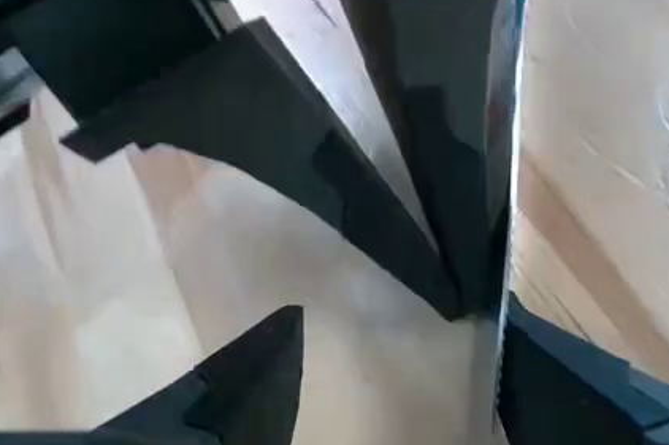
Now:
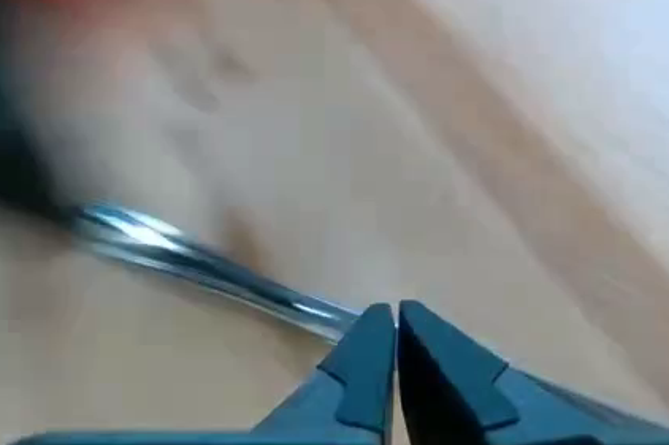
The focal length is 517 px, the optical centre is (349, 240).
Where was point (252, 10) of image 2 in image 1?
out of view
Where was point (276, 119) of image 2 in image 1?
out of view
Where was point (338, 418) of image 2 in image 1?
on the gripper
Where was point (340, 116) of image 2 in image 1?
out of view
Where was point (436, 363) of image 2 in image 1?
on the gripper
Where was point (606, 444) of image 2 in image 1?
on the gripper
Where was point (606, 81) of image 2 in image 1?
out of view
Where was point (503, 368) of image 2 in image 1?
on the gripper
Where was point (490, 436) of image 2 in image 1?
on the gripper
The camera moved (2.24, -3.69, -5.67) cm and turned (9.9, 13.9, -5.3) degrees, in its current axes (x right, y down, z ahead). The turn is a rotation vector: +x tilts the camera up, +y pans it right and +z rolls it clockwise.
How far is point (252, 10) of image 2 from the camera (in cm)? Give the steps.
In image 1: out of view, so can't triangulate
Estimated depth ≈ 24.0 cm
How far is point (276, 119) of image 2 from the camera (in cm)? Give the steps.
In image 1: out of view, so can't triangulate
Estimated depth ≈ 21.3 cm
